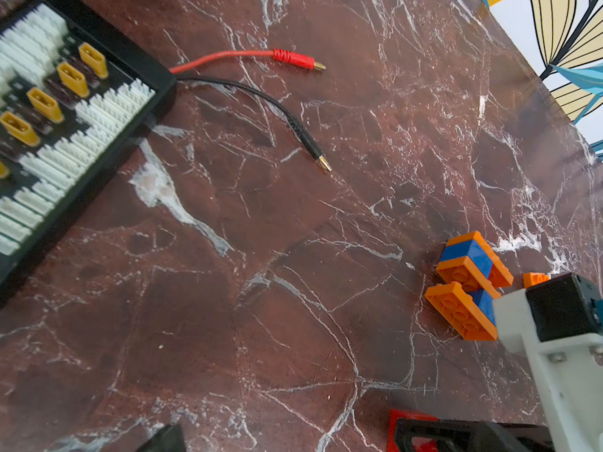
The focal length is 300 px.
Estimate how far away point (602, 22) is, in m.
0.413
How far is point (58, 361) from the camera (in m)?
0.144
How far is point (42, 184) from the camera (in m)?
0.137
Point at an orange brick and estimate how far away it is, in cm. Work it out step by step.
Position in the image: (450, 301)
Opposite edges: (437, 285), (489, 340)
Apparent size = sqrt((489 - 437)**2 + (340 - 285)**2) = 76 px
Real size ~ 6.8 cm
Depth = focal length * real size / apparent size = 300 * 6.8 / 76 = 26.8 cm
